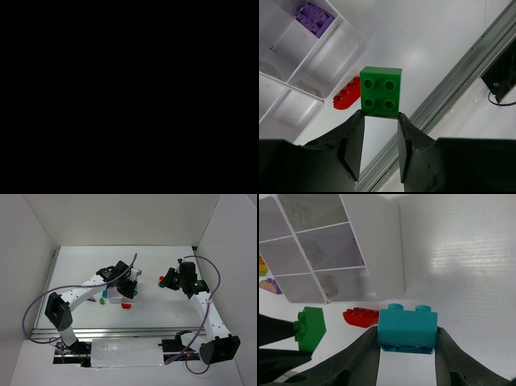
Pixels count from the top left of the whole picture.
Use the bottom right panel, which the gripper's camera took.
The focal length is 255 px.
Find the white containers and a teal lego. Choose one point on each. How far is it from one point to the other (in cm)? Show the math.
White containers: pixel (379, 238), depth ≈ 32.8 cm
Teal lego: pixel (407, 328), depth ≈ 13.4 cm
Gap across the image ≈ 10.5 cm
Depth gap = 32.8 - 13.4 = 19.4 cm
Total distance = √(gap across the image² + depth gap²) = √(10.5² + 19.4²) = 22.1 cm
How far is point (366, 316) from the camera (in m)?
0.400
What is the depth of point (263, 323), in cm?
25.7
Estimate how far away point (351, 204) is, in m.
0.280
